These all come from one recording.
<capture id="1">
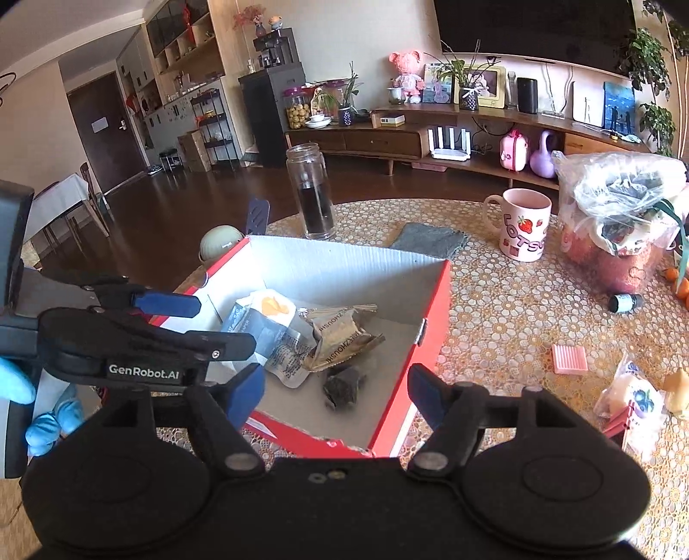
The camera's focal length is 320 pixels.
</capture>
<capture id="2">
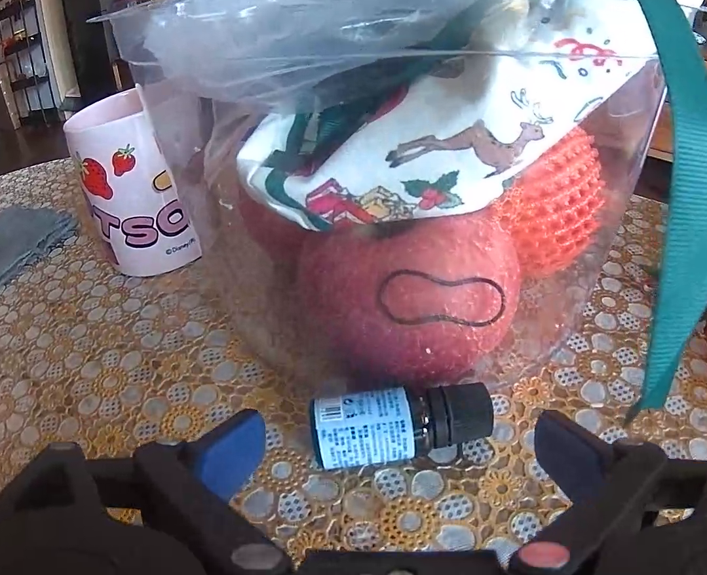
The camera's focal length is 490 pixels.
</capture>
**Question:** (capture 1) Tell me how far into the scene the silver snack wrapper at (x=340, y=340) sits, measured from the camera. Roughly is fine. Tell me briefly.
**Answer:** Maybe 13in.

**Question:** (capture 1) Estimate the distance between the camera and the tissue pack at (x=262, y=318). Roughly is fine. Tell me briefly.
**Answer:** Roughly 15in from the viewpoint.

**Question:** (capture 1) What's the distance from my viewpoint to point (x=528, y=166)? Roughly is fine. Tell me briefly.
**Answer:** 57in from the camera.

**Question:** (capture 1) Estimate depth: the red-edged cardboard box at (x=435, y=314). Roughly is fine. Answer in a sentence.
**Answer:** That's 11in.

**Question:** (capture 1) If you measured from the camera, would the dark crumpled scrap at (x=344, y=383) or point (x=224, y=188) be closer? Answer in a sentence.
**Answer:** The dark crumpled scrap at (x=344, y=383) is closer.

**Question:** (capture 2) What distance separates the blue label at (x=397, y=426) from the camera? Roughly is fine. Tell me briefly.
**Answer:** Roughly 6in from the viewpoint.

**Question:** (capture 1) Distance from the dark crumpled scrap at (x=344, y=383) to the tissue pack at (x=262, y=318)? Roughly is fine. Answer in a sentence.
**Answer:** It comes to 5in.

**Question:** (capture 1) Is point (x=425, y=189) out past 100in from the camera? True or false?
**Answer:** false

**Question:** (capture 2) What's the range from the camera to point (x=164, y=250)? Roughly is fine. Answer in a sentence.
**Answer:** Point (x=164, y=250) sits about 10in away.

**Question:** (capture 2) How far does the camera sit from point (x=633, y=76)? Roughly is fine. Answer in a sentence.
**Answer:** I'd say 4in.

